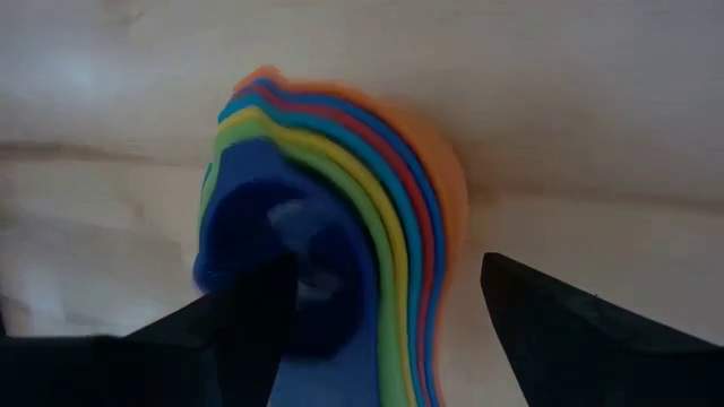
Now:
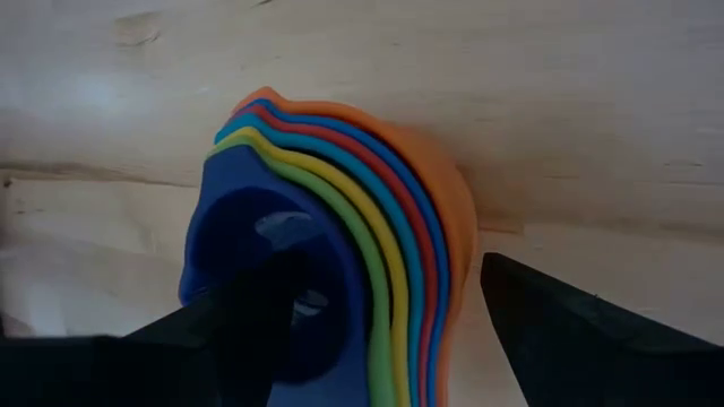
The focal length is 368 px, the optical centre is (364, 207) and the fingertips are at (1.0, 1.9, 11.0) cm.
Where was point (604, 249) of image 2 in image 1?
[585, 219]
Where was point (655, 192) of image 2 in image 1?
[633, 166]
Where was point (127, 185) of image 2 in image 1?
[117, 164]
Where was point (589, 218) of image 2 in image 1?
[570, 190]
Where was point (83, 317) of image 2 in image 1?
[81, 297]
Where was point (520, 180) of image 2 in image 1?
[506, 154]
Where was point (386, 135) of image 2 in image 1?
[388, 116]
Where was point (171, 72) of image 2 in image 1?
[161, 50]
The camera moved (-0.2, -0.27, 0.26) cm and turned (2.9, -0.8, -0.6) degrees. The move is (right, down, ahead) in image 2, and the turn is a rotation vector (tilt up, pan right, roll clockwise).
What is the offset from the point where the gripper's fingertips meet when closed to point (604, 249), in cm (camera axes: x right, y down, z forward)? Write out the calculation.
In image 1: (585, 219)
Lens distortion: small, but the point shifts too little to triangulate reliably
Depth ≈ 11.5 cm
Right of the camera = (x - centre x) × depth / focal length = (604 - 364) × 11.5 / 368 = 7.5 cm
Down from the camera = (y - centre y) × depth / focal length = (249 - 207) × 11.5 / 368 = 1.3 cm
Offset = (right, down, depth) - fingertips = (7.5, 1.3, 11.5) - (1.0, 1.9, 11.0) = (6.5, -0.6, 0.5) cm
Between the fingers? no
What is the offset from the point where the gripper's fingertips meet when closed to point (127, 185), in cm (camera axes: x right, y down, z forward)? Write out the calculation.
In image 1: (117, 164)
Lens distortion: small
Without the rotation = (117, 164) rotated by (-2.9, 0.8, 0.6) degrees = (126, 181)
Disparity in y = 181 - 185 = -4 px, too small to triangulate
Depth ≈ 21.5 cm
Right of the camera ≈ -14.1 cm
Down from the camera ≈ -1.2 cm
Offset = (right, down, depth) - fingertips = (-14.1, -1.2, 21.5) - (1.0, 1.9, 11.0) = (-15.1, -3.1, 10.5) cm
Between the fingers? no
